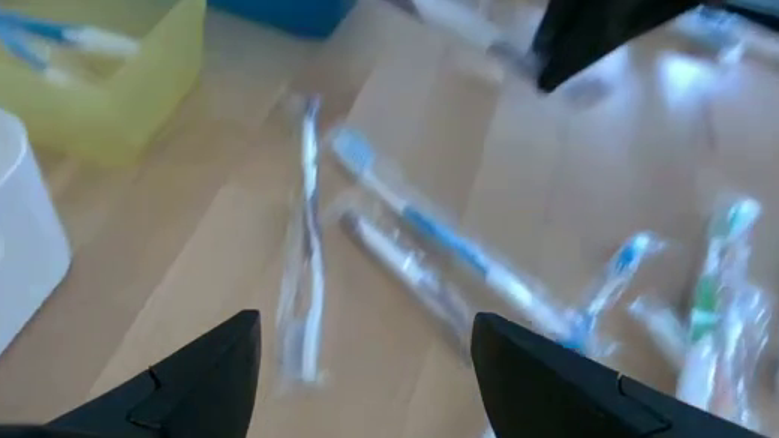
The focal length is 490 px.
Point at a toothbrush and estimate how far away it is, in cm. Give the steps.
Position in the image: (351, 144)
Opposite edges: (332, 133), (567, 340)
Span in the image = √((567 - 332)² + (340 - 133)²) = 313 px
True span ≈ 18.3 cm
Distance from the camera = focal length × true span / span in the image = 490 × 18.3 / 313 = 28.6 cm
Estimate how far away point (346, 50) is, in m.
0.366
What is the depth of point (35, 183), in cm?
19.5
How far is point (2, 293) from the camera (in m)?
0.204
